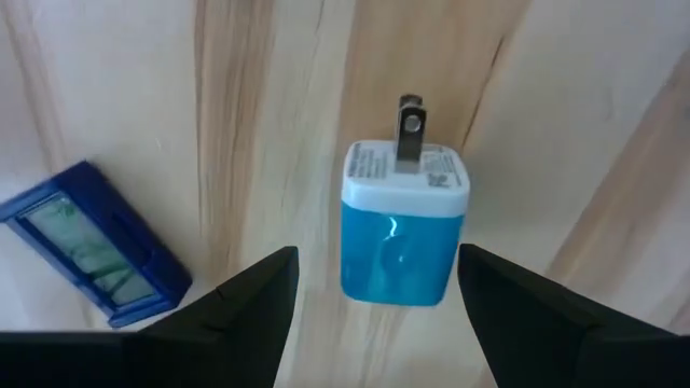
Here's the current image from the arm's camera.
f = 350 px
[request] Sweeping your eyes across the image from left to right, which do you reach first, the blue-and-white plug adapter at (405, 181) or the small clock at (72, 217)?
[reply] the small clock
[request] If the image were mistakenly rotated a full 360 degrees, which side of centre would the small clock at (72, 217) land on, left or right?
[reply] left
